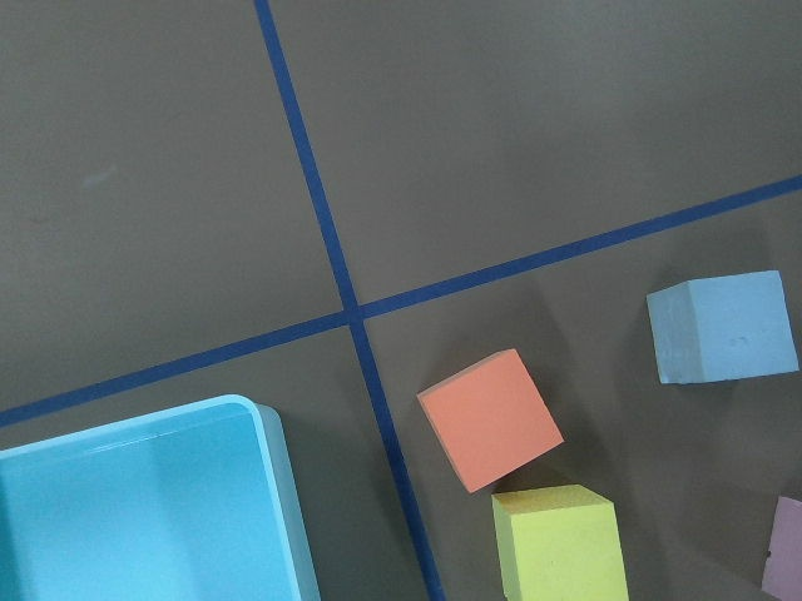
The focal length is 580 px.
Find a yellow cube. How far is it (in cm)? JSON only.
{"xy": [555, 532], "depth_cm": 32.3}
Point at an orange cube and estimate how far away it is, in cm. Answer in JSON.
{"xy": [491, 420], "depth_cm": 33.3}
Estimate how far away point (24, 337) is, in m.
0.39
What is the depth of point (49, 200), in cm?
39.7
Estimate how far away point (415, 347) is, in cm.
39.4
